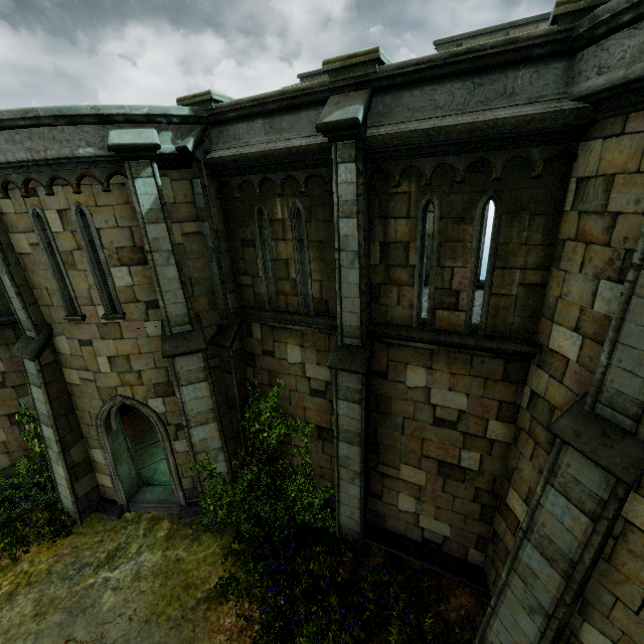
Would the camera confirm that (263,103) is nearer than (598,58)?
No

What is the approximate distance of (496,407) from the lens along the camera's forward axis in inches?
251

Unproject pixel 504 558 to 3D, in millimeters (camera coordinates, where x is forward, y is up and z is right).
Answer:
(6742, -4962, 3824)

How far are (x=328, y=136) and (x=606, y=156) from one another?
3.89 m

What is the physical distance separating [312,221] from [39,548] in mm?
11479

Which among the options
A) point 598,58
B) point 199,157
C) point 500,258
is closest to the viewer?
point 598,58

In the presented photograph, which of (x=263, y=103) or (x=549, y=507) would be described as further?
(x=263, y=103)

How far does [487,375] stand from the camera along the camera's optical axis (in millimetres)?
6281

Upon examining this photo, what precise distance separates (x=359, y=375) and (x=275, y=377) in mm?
2818

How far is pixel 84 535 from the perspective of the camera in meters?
9.23

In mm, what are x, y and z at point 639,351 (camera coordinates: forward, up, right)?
(3764, -347, 3711)

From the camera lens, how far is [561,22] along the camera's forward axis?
4023mm

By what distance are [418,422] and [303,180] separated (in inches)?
226

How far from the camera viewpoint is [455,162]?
5.25 metres

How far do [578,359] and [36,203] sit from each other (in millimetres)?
10594

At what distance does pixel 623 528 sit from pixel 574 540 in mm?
663

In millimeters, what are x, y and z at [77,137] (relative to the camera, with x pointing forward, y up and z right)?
(6168, 3537, -4674)

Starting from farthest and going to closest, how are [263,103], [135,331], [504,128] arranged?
[135,331] > [263,103] > [504,128]

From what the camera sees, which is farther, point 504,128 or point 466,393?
point 466,393

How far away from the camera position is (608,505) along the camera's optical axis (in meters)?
4.09

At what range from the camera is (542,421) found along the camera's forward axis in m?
5.61

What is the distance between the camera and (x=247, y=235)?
25.2 ft

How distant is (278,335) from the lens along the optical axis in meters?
8.31
